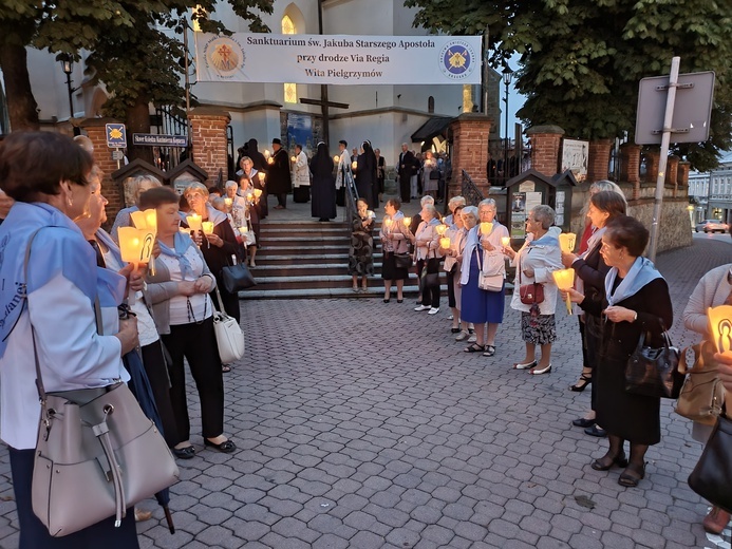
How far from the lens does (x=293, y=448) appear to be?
4.43m

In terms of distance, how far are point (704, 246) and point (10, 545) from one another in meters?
31.1

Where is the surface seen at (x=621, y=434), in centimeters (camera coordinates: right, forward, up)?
(185, 379, -116)

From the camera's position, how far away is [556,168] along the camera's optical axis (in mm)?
13797

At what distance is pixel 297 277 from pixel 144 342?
8109 millimetres

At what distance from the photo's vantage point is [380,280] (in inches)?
454

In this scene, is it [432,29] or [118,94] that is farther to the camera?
[432,29]

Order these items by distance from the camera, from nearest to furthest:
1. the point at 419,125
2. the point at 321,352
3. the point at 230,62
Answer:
the point at 321,352 < the point at 230,62 < the point at 419,125

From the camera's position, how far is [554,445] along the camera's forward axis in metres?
4.52

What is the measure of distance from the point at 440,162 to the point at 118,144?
464 inches

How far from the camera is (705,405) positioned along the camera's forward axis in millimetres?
3156

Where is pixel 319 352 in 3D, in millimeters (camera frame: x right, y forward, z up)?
(-640, 7199, -1068)

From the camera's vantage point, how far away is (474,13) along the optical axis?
15.5 metres

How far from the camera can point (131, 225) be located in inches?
149

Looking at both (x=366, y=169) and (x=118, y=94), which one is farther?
(x=366, y=169)

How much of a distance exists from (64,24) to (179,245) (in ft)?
29.2

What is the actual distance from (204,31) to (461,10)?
310 inches

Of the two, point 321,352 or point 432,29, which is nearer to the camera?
point 321,352

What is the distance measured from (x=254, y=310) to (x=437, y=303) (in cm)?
343

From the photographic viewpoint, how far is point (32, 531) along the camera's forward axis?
2043 mm

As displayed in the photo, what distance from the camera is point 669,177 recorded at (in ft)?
76.4

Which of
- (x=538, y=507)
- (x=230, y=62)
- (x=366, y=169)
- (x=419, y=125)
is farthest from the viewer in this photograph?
(x=419, y=125)

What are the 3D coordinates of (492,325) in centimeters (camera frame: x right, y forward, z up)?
(171, 705, -69)
